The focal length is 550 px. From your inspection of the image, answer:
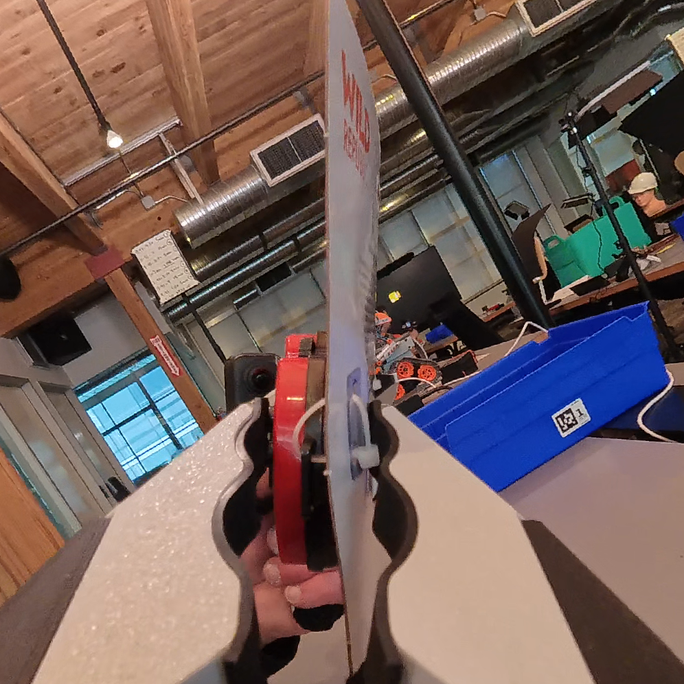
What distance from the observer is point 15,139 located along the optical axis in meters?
3.728

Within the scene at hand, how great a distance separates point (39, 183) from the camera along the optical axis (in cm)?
392.9

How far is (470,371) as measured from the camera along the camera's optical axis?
37.97 inches

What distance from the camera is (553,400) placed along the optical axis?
0.646m

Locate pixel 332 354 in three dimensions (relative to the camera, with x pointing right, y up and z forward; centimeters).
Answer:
(-0.2, -0.4, 11.5)

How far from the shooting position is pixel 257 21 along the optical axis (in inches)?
179.34

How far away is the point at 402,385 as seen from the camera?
1123mm

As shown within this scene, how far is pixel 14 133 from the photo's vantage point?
384.5cm

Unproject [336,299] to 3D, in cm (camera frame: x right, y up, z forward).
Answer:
(-0.1, 0.7, 11.4)

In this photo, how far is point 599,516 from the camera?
0.458 m

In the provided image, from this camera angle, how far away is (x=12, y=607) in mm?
68
